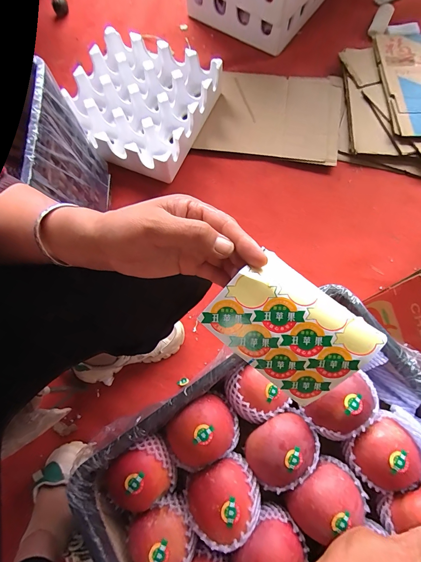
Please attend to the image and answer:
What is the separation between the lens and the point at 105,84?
0.948 m

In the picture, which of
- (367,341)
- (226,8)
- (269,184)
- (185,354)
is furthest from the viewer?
(226,8)

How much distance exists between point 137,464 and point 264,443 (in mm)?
174

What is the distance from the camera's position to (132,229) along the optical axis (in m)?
0.217

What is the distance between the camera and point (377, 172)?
92.2cm

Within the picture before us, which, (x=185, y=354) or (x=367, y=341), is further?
(x=185, y=354)

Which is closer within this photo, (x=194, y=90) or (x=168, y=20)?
(x=194, y=90)

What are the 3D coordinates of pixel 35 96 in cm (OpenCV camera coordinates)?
(-33.9, -35.7, 55.9)

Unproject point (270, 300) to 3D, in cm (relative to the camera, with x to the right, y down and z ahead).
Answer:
(4.3, 1.4, 21.0)

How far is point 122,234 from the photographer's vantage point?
8.76 inches

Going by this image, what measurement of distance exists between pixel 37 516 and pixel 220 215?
601mm

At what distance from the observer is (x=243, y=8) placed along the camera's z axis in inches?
43.88

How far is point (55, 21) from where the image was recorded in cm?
127.6

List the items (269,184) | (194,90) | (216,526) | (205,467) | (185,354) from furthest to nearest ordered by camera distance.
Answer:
(194,90)
(269,184)
(185,354)
(205,467)
(216,526)

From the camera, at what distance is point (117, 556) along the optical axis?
1.219ft

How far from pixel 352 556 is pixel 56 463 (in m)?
0.545

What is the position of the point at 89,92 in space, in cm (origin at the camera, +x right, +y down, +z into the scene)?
(-41.6, -64.6, 99.0)

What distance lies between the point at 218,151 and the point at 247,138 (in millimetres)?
112

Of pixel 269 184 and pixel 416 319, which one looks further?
pixel 269 184

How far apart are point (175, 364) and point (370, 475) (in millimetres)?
446

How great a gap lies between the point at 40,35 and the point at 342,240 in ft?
5.102

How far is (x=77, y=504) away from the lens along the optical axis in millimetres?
369

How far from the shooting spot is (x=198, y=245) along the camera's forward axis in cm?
21.2
